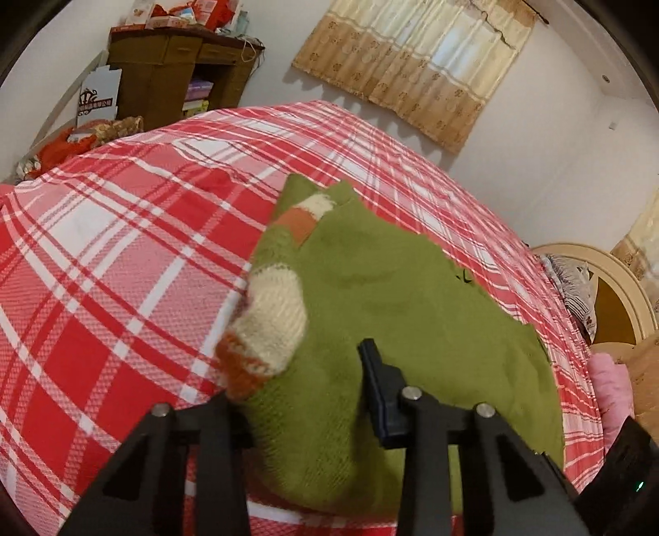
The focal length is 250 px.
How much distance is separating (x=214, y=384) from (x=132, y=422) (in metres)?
0.043

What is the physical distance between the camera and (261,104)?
67.55 inches

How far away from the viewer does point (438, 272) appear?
0.236 meters

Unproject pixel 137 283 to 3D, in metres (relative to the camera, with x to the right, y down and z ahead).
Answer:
(-0.094, 0.001, 0.104)

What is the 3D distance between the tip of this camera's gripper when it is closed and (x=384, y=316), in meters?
0.046

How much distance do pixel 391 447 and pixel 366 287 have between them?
0.103 m

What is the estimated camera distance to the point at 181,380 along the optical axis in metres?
0.091

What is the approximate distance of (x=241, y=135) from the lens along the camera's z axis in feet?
0.902

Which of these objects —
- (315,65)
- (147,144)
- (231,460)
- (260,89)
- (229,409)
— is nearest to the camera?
(231,460)

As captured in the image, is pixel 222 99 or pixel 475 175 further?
pixel 475 175

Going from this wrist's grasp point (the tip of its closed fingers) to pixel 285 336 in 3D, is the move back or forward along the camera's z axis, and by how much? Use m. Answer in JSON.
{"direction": "back", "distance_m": 0.051}

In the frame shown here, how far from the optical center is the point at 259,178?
215 millimetres

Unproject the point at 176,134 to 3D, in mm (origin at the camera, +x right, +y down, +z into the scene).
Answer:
(-173, -175, 225)

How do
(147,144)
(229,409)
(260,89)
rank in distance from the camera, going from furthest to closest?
(260,89) > (147,144) > (229,409)

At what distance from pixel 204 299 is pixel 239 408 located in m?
0.066

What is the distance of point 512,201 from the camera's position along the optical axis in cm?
173.5

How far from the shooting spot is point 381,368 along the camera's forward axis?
0.318 ft

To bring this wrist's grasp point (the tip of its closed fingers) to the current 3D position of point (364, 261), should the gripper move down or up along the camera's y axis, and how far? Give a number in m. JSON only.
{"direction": "up", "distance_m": 0.049}

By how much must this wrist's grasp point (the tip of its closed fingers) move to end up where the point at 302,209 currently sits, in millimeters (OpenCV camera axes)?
(-12, -84, 35)

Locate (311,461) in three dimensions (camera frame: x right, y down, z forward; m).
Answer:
(-0.004, 0.065, 0.075)

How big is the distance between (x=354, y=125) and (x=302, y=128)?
18.09 inches

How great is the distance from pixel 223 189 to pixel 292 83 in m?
2.065

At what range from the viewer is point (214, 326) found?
11.4 cm

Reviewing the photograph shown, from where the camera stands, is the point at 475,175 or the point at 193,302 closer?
the point at 193,302

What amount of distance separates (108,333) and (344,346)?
0.361 ft

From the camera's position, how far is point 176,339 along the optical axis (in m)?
0.100

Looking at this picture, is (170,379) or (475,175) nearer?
(170,379)
